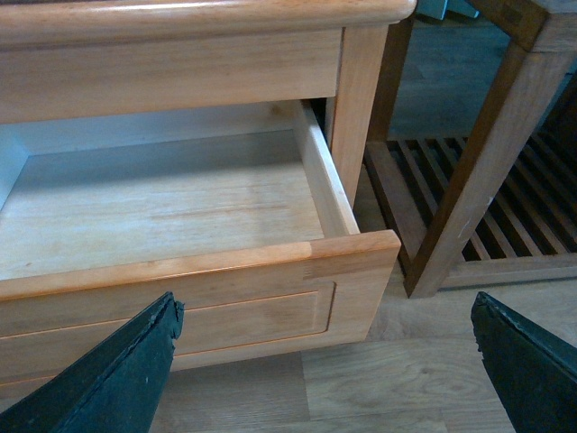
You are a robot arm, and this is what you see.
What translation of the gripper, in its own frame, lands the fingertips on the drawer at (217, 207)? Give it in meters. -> Shift 0.086 m left, 0.113 m down and 0.270 m forward.
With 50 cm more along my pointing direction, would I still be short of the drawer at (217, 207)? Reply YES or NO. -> NO
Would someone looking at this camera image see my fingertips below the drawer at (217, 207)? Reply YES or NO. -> YES.
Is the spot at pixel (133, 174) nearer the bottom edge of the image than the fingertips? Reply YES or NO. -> NO.
